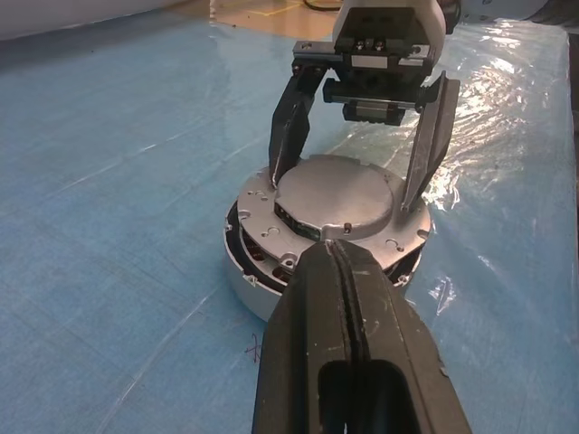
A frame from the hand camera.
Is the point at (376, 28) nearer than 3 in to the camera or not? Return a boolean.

False

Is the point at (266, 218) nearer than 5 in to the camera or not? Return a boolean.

False

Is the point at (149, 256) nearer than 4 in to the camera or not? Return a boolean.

False

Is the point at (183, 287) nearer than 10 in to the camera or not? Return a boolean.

True

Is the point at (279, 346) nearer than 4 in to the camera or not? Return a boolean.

True

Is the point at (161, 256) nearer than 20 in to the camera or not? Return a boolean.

True

